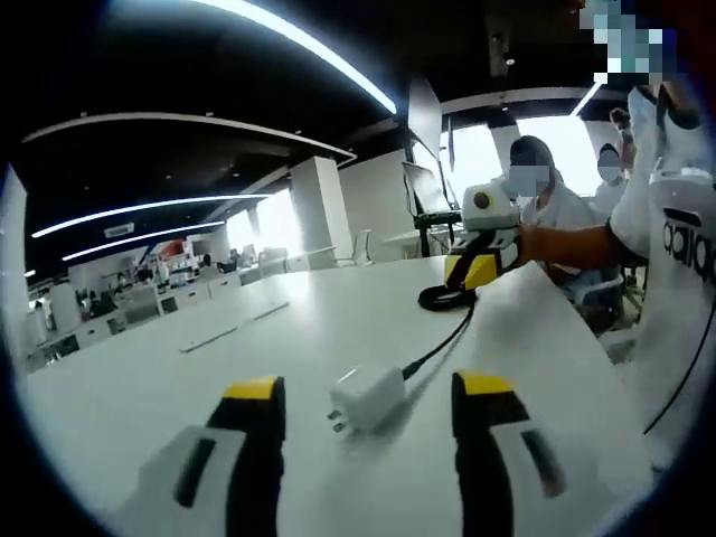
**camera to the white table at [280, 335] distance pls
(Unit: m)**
Maybe 0.365 m.

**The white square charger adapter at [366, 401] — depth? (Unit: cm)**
Roughly 13.1 cm from the viewpoint.

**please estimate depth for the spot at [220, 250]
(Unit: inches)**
Somewhere near 247.6 in.

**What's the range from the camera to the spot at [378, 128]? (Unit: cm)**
Maybe 392.3 cm.

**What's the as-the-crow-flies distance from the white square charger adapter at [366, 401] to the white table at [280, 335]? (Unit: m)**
About 0.273 m, straight-line.

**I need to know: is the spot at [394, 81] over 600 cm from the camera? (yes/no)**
no

